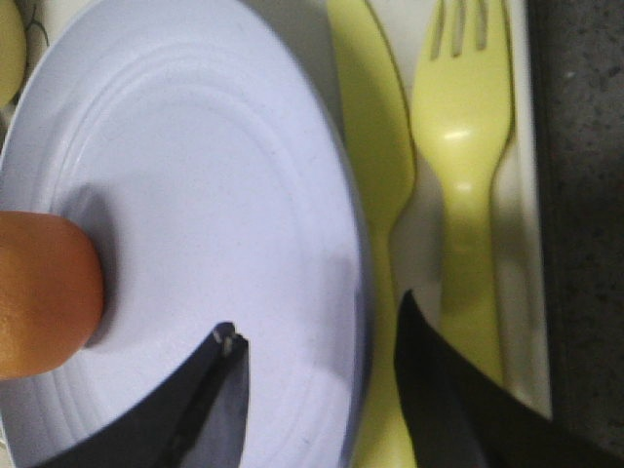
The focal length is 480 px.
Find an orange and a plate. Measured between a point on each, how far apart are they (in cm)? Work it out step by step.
Orange: pixel (51, 272), depth ≈ 19.1 cm
Plate: pixel (172, 129), depth ≈ 20.1 cm
Offset across the image ≈ 7.4 cm
Depth offset = 20.1 - 19.1 = 1.0 cm
Total distance = √(offset across the image² + depth offset²) = √(7.4² + 1.0²) = 7.5 cm
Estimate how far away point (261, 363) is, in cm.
16.8
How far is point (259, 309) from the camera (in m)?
0.169
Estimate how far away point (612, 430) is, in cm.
11.5
